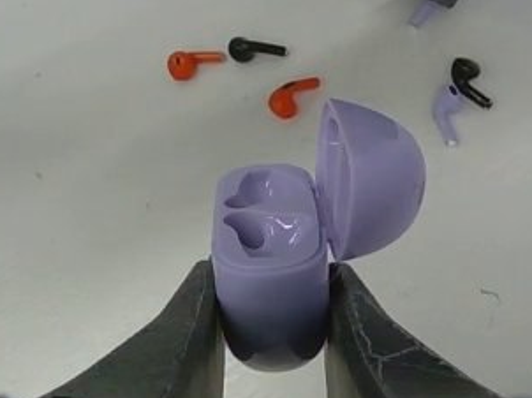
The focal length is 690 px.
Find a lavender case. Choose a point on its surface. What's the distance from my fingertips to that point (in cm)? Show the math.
Where the fingertips would meet: at (278, 275), depth ≈ 14.9 cm
Lavender case: at (277, 217), depth ≈ 12.3 cm
Forward = object depth - fingertip depth = 12.3 - 14.9 = -2.6 cm
Right of the fingertips ≈ 0.0 cm
Down from the fingertips ≈ -1.3 cm
Total distance = √(forward² + right² + down²) = √((-2.6)² + 0.0² + (-1.3)²) = 2.9 cm
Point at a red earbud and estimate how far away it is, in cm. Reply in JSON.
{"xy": [280, 103], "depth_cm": 36.9}
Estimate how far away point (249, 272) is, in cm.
11.3
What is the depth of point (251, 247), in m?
0.122
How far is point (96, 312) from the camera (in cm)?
34.0
